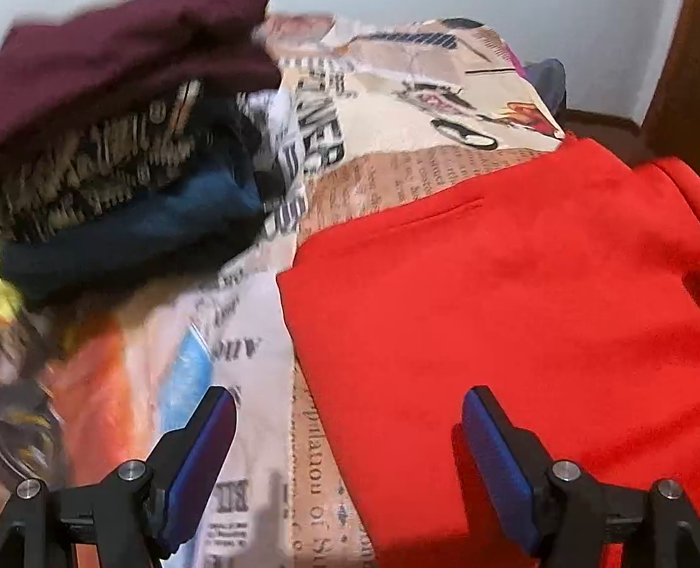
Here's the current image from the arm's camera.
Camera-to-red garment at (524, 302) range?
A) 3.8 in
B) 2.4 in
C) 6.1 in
C

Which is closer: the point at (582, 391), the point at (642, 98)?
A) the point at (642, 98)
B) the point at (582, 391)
B

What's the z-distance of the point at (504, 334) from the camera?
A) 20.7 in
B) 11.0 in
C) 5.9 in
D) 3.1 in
C

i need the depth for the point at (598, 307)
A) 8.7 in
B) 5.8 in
B

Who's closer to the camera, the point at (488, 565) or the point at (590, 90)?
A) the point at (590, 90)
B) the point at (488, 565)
B

